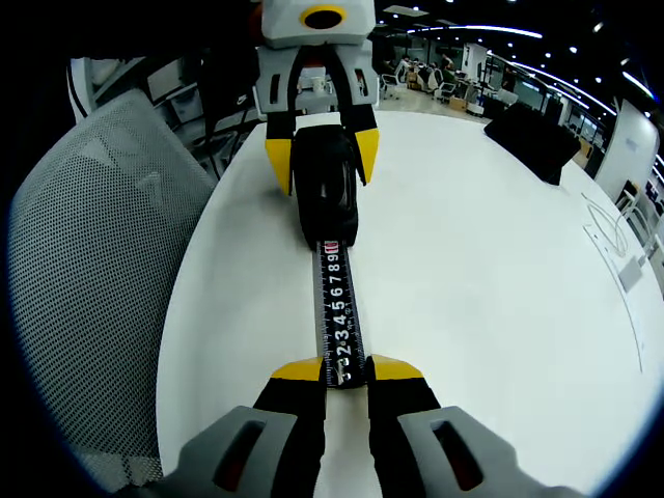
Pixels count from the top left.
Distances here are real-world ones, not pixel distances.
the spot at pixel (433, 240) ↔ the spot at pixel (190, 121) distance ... 148.2 centimeters
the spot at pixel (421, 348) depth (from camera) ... 12.7 centimeters
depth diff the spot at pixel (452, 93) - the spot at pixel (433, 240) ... 315.7 centimeters
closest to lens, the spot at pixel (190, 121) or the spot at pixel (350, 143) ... The spot at pixel (350, 143)
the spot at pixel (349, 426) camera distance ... 9.8 centimeters
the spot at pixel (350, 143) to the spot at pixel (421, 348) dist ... 15.0 centimeters
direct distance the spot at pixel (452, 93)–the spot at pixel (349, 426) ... 540.6 centimeters
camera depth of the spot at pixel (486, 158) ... 30.4 centimeters
